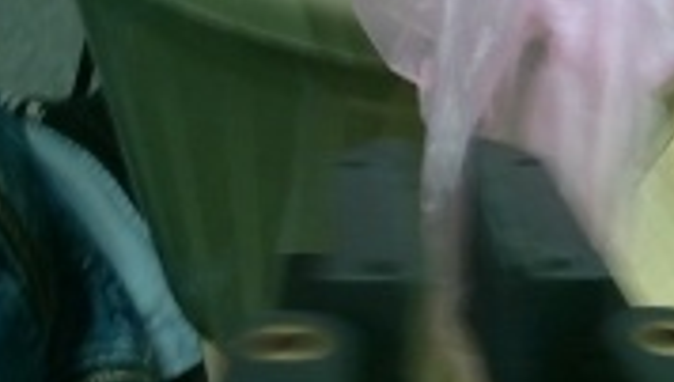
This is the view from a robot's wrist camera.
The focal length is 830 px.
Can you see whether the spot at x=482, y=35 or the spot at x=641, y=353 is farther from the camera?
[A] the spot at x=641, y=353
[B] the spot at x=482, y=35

[B]

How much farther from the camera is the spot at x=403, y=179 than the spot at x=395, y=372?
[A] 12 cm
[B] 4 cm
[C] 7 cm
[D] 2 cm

[D]

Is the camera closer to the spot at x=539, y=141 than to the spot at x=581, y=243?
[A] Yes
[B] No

[B]

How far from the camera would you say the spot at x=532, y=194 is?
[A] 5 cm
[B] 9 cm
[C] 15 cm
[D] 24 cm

[B]

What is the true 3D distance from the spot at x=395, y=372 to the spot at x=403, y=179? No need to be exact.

3 cm

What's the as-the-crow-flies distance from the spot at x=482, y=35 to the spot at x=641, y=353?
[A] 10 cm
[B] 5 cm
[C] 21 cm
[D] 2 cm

[B]

